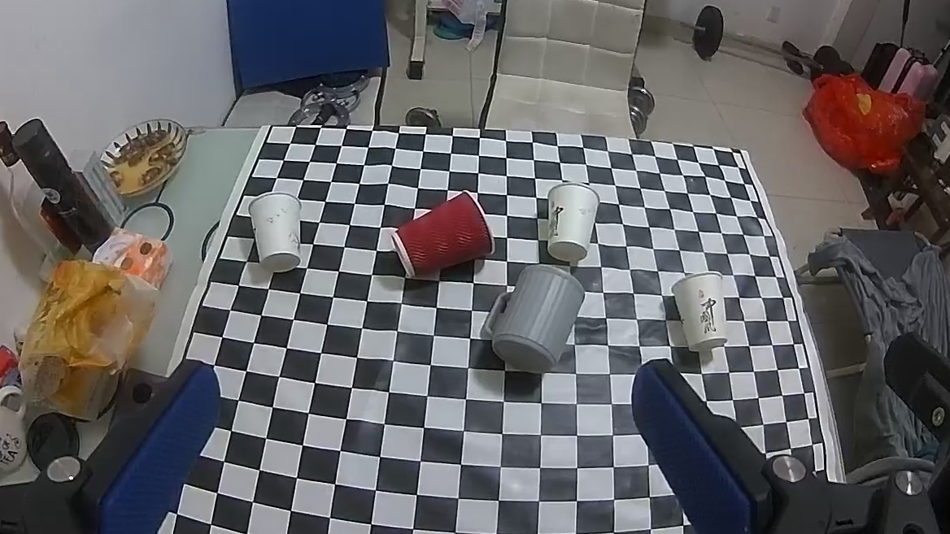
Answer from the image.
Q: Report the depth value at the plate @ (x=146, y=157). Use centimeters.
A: 82.6
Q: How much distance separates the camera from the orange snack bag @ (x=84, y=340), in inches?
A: 17.4
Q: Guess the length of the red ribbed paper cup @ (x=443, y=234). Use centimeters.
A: 12.3
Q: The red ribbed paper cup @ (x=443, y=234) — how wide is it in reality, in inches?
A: 3.3
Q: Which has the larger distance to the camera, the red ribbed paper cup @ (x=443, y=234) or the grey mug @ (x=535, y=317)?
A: red ribbed paper cup
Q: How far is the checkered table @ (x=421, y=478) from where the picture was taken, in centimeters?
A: 51.7
